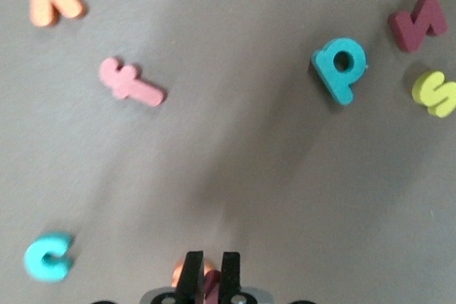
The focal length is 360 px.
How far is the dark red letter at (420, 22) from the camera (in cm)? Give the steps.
Actual size: about 2.7 cm
Opposite edges: (393, 37), (442, 11)
Size in pixels = sqrt((442 - 393)^2 + (37 - 11)^2) = 55 px
Distance from the camera = focal length * actual size / size in pixels = 360 * 2.7 / 55 = 17.7 cm
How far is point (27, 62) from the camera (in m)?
0.18
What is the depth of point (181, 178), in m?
0.20
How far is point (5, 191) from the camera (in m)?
0.19
